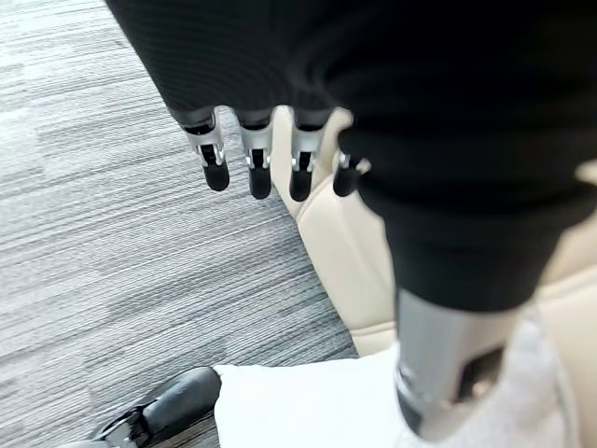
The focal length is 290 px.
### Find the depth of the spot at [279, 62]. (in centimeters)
6.3 cm

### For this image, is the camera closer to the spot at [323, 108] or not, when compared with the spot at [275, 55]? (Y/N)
N

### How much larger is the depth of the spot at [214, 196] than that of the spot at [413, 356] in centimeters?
51.9 cm

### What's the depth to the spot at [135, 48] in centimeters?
6.8 cm

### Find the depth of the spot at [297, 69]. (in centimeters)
6.1 cm

